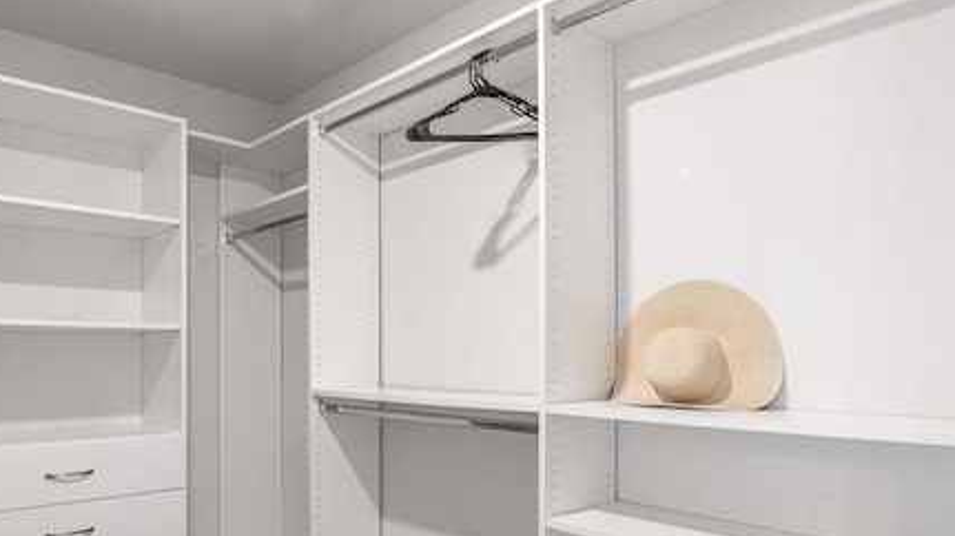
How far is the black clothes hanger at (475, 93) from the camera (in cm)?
191.6
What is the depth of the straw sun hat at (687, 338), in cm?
162.9
